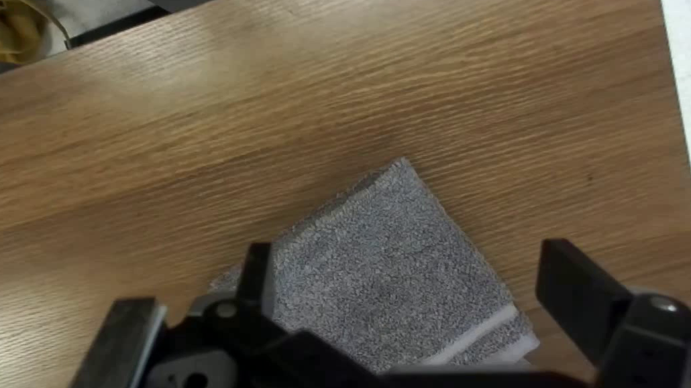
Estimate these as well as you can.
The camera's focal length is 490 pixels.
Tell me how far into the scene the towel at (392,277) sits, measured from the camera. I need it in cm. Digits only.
35.4
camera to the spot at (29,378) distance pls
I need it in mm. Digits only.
389
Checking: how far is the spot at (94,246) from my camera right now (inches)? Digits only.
14.5
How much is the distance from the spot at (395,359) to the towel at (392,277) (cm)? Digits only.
6.4
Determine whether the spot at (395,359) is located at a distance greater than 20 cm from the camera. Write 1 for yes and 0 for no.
1
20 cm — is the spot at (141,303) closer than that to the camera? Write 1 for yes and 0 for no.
1
